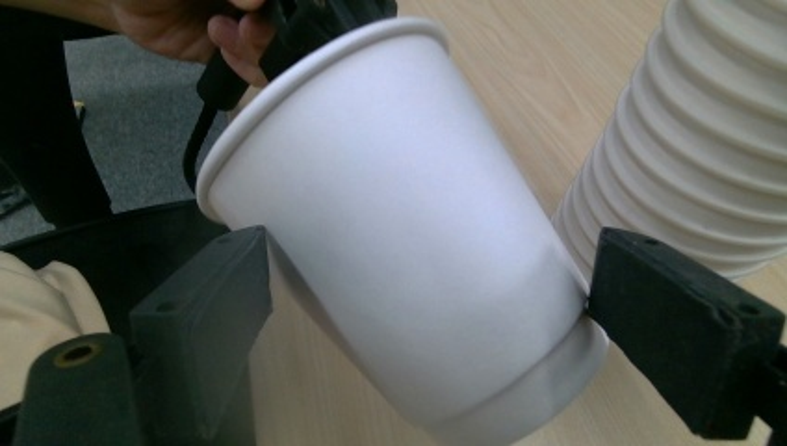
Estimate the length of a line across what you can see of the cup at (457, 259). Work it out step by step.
Physical span ≈ 9.8 cm
Endpoints: (278, 76), (581, 386)
Apparent span = √((581 − 278)² + (386 − 76)²) = 433 px
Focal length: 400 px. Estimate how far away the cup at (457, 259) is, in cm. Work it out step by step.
Distance = focal length × physical span / apparent span = 400 × 9.8 / 433 = 9.1 cm
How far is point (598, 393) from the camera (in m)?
0.188
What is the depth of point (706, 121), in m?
0.126
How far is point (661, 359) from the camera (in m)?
0.073
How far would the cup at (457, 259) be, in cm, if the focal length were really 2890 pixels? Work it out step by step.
Distance = focal length × physical span / apparent span = 2890 × 9.8 / 433 = 65.4 cm
